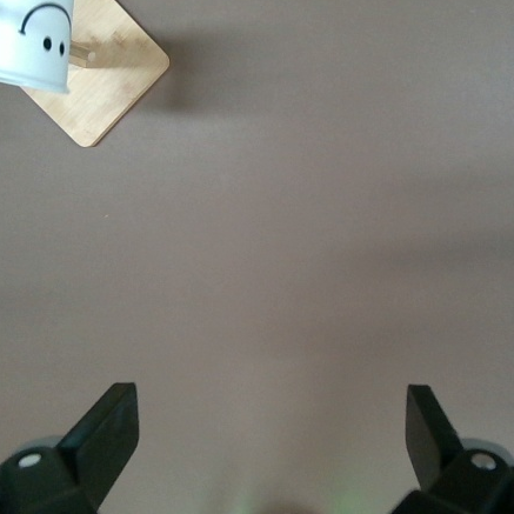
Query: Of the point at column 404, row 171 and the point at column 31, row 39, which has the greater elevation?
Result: the point at column 31, row 39
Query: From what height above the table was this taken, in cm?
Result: 59.9cm
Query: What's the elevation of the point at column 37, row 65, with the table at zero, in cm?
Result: 26.6cm
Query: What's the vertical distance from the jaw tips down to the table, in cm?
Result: 45.0cm
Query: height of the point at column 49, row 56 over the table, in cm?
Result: 25.9cm
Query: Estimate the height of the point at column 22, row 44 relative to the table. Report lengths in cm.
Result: 27.7cm
